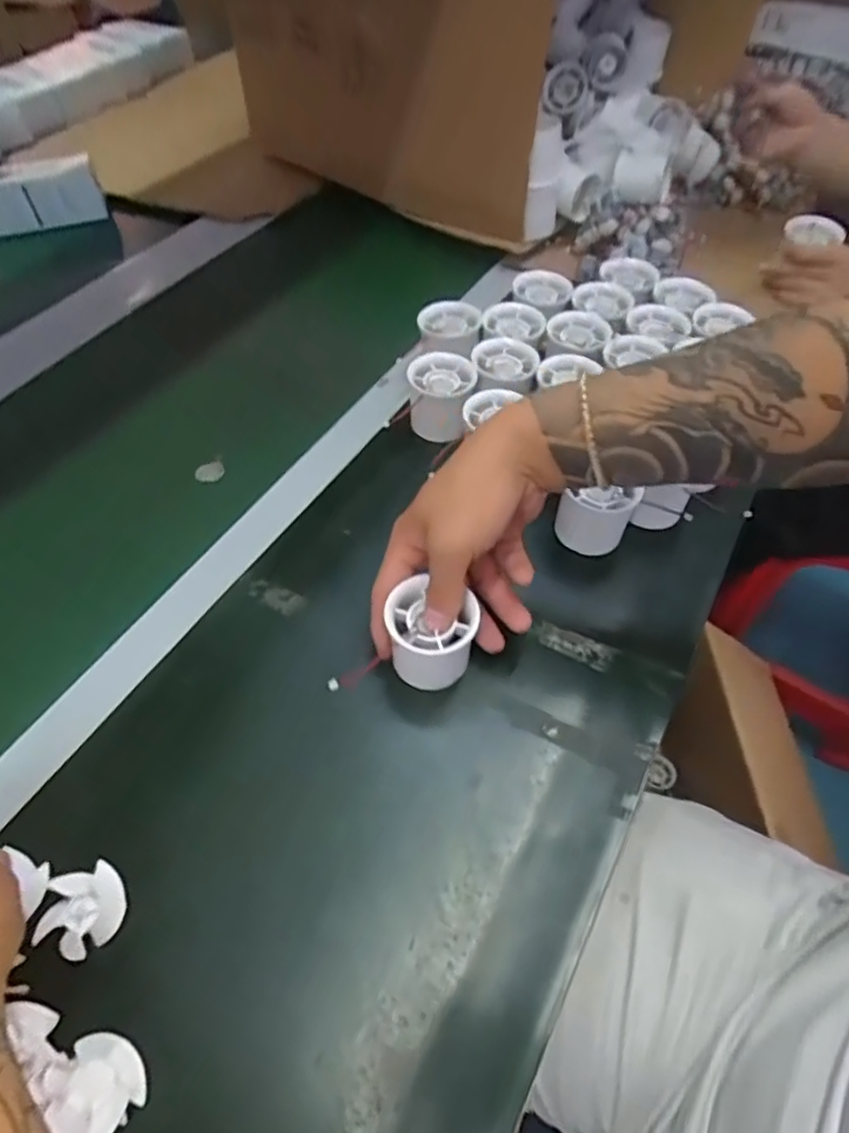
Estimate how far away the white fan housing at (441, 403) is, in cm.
55.8
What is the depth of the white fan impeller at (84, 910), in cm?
33.4
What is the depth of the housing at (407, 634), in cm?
41.5
